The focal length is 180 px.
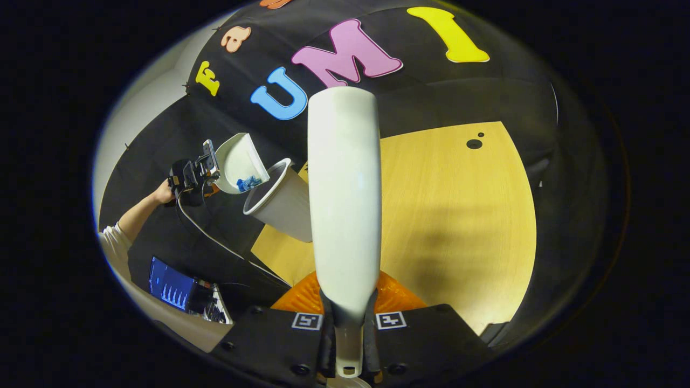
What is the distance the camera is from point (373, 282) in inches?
3.55

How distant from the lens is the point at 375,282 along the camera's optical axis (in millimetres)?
92

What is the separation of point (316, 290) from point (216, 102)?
3.012 ft

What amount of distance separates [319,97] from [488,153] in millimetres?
558

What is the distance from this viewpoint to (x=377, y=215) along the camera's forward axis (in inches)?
3.40

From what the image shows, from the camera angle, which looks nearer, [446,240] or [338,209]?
[338,209]

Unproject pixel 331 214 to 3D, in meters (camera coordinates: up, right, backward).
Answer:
(-0.009, -0.007, -0.082)

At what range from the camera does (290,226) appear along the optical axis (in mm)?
515

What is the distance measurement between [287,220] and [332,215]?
45.0 cm

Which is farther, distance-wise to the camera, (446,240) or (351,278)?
(446,240)

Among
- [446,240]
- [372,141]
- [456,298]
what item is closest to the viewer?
[372,141]

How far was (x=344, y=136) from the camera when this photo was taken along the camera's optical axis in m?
0.077

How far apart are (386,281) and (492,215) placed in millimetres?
369

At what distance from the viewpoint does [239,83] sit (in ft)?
1.545

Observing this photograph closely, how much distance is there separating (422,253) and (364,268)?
33.6cm

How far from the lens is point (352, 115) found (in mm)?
77

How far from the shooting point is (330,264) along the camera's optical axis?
0.086 meters

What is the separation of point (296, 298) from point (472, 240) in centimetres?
37.8

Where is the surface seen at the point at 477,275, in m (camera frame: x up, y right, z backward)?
(-0.179, 0.266, -0.242)

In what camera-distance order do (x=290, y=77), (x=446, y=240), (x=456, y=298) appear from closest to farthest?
(x=456, y=298) < (x=446, y=240) < (x=290, y=77)

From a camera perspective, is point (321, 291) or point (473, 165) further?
point (473, 165)

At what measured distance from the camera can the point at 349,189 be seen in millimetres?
80

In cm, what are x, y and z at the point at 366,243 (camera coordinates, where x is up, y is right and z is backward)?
(-2.6, 1.0, -8.5)
